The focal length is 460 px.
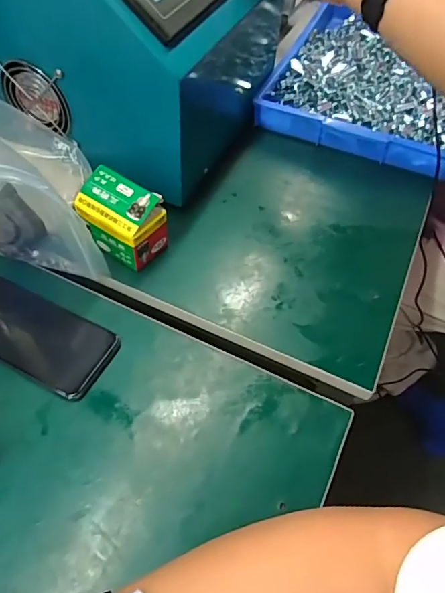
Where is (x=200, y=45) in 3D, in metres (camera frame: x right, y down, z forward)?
(-0.021, -0.239, 0.434)

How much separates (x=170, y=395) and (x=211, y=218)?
22.2 centimetres

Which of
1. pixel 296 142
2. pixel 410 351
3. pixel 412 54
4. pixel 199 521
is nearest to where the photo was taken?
pixel 199 521

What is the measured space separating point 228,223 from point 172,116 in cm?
14.5

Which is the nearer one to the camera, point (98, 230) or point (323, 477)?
point (323, 477)

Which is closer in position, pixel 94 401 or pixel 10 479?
pixel 10 479

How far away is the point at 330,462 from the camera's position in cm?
37.1

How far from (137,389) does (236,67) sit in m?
0.500

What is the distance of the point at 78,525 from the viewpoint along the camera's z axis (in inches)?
13.48

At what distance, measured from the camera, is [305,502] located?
355 millimetres

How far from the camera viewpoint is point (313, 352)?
0.444 m

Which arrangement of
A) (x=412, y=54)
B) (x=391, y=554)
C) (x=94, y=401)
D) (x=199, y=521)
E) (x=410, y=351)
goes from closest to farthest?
(x=391, y=554) < (x=199, y=521) < (x=94, y=401) < (x=412, y=54) < (x=410, y=351)

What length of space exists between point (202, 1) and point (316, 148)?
25.5cm

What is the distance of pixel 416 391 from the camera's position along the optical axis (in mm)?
1102

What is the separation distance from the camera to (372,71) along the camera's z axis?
2.261ft

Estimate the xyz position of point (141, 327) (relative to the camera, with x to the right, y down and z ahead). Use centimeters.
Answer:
(-7.9, 3.0, 44.1)

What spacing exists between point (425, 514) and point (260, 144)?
49.5 centimetres

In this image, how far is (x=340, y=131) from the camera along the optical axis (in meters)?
0.607

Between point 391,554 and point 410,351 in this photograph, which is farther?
point 410,351

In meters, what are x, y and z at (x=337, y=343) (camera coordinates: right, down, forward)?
(0.114, 0.046, 0.452)

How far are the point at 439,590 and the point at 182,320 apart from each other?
0.294 meters

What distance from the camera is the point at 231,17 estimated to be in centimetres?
47.7

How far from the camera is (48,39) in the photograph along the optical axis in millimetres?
506
